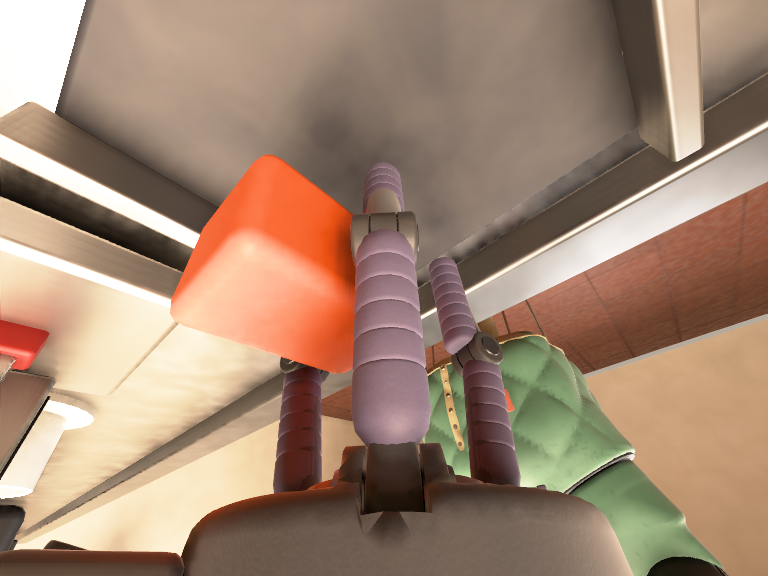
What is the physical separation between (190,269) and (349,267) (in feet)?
0.13

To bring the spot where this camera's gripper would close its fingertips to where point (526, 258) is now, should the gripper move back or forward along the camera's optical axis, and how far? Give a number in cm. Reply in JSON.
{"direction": "forward", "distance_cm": 6.3}

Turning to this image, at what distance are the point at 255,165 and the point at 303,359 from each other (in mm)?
58

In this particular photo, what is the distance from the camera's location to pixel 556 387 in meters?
0.55

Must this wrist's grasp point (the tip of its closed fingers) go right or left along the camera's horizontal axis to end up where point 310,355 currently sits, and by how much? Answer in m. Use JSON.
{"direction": "left", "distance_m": 0.024}

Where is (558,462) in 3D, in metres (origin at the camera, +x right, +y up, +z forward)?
(0.292, -0.292, 0.504)

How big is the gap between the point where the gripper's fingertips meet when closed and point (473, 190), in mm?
54

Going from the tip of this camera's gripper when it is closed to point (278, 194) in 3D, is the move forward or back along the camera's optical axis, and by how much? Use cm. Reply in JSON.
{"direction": "back", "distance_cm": 6.1}

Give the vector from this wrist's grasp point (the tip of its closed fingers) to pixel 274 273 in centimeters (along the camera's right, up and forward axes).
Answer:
(-2.5, -0.9, -6.8)

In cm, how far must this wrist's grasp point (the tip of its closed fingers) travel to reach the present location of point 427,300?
11.2

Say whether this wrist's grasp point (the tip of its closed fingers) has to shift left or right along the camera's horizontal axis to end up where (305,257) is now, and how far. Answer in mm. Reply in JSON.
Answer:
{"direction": "left", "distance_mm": 19}

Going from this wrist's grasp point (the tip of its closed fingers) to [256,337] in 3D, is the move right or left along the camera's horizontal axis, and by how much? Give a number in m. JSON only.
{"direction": "left", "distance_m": 0.036}

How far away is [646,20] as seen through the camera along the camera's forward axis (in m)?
0.08

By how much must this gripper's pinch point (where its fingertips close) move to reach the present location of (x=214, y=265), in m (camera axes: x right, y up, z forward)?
(-0.037, -0.008, -0.069)

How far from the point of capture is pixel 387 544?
3.4 centimetres

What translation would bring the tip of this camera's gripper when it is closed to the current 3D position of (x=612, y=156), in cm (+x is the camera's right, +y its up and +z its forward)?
(13.3, 6.5, 4.5)

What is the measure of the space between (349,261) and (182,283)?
4.2 centimetres

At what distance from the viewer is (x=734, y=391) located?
284.2 centimetres

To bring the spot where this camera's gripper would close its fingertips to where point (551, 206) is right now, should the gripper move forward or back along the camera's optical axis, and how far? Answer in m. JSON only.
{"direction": "forward", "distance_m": 0.065}

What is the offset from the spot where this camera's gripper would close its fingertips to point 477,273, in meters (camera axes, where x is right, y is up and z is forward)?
(0.066, -0.002, 0.082)
